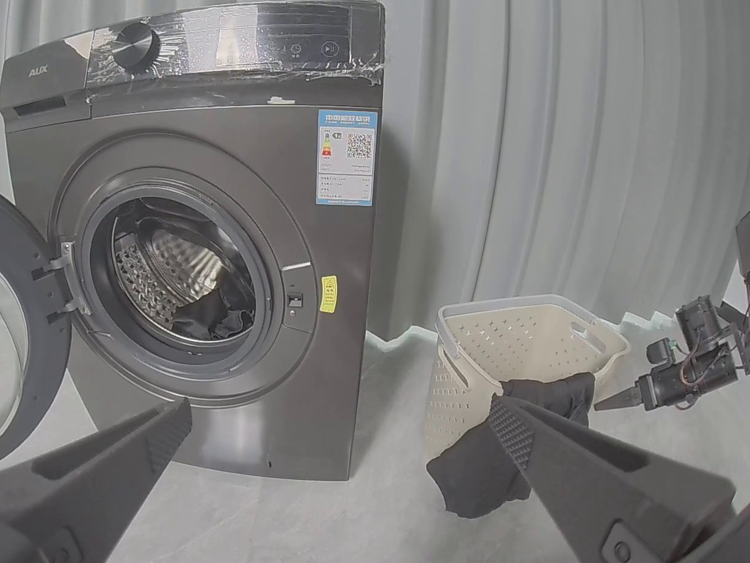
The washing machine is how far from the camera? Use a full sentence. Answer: The washing machine lies at roughly 0.733 m from the camera.
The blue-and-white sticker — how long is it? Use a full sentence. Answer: The length of the blue-and-white sticker is about 0.110 m.
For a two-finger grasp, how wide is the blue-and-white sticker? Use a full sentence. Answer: The blue-and-white sticker has a width of 0.067 m.
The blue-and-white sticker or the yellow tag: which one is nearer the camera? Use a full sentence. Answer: Of the two, the blue-and-white sticker and the yellow tag, the one nearest the camera is the blue-and-white sticker.
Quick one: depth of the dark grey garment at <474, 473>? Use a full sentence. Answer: Along the camera's viewing axis, the dark grey garment at <474, 473> is 0.436 m out.
